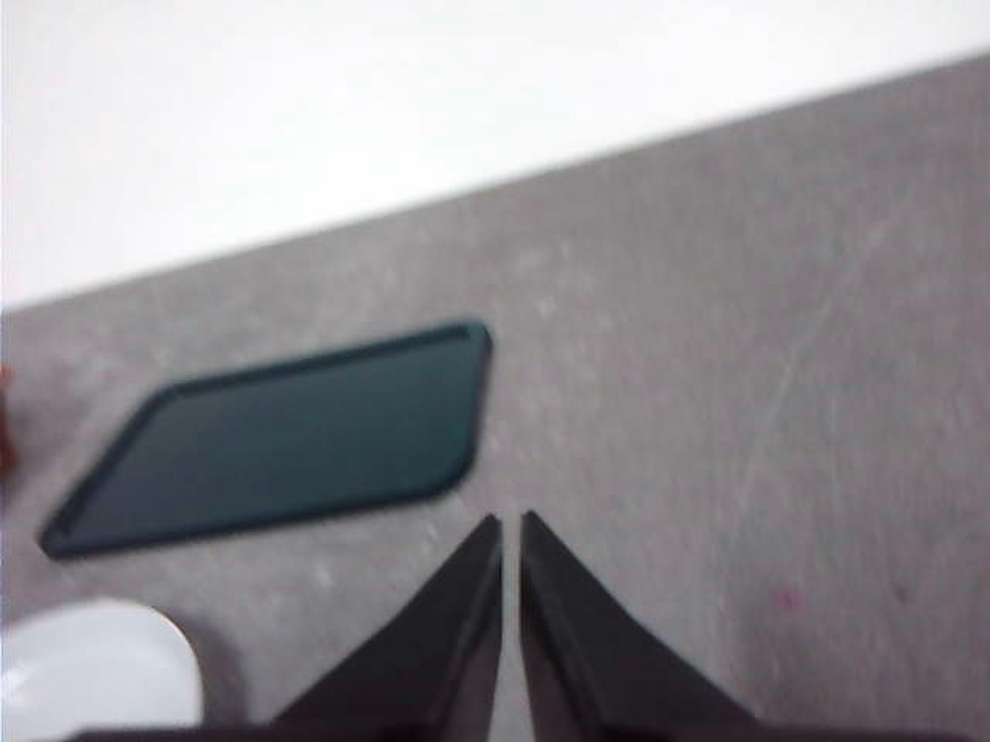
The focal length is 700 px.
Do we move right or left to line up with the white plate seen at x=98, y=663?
left
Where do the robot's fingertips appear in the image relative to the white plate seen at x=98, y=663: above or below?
above
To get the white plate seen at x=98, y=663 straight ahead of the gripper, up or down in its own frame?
down
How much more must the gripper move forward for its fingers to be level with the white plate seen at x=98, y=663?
5.7in
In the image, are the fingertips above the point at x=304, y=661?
yes
